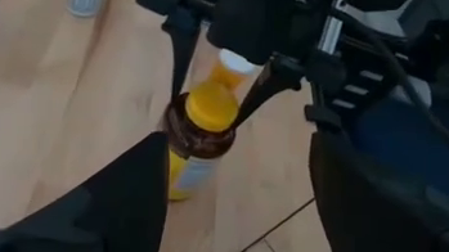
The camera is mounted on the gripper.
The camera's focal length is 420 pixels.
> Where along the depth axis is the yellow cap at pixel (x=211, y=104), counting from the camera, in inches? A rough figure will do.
About 14 in from the camera.
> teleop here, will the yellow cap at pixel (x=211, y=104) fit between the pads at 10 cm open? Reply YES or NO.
YES.
